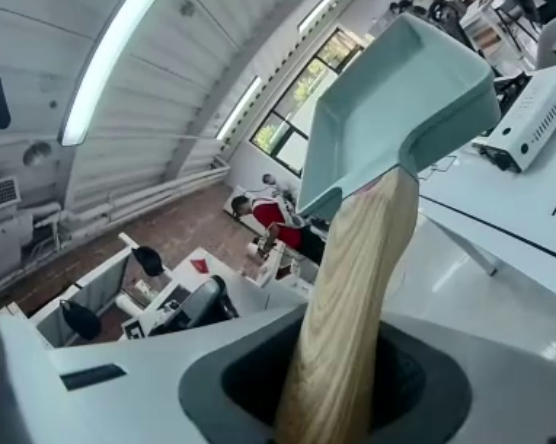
1. Compute the depth of the stove at (524, 133) in camera coordinates. Answer in metres. Format: JSON
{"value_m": 0.24}
2. What distance separates the surface at (176, 24) from the camera (metres)? Format: JSON
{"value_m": 1.58}
3. For this image, determine the depth of the surface at (192, 101). Answer in metres. Format: JSON
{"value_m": 2.81}
4. Find the distance between the surface at (191, 114) and the camera. Answer in metres. Format: JSON
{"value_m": 3.02}
